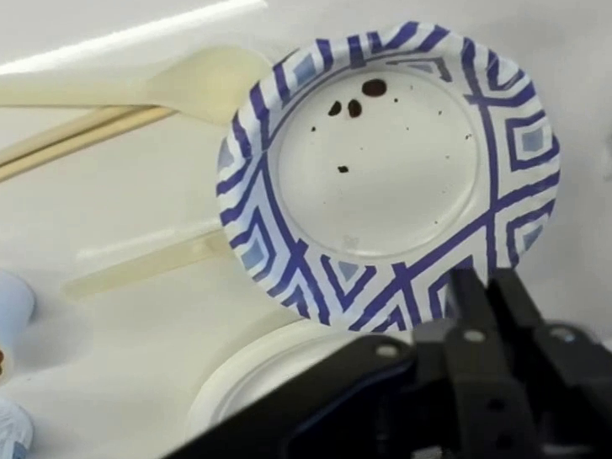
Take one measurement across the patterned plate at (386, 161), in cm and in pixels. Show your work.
Actual size ≈ 14.5 cm
Opposite edges: (246, 268), (525, 74)
Size in the image = √((525 − 246)² + (268 − 74)²) = 340 px
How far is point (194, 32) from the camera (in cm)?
26.1
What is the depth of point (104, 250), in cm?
31.2
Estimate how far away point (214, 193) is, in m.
0.301
